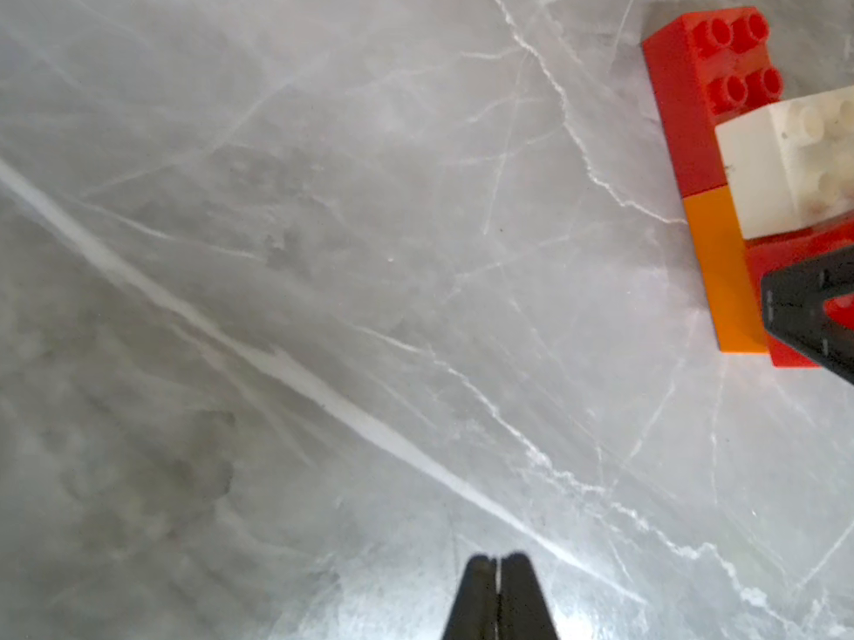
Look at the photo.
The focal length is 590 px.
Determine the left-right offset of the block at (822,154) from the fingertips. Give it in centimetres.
right: 8.9 cm
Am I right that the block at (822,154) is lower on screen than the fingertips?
no
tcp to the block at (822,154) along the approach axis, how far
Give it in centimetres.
about 9.3 cm
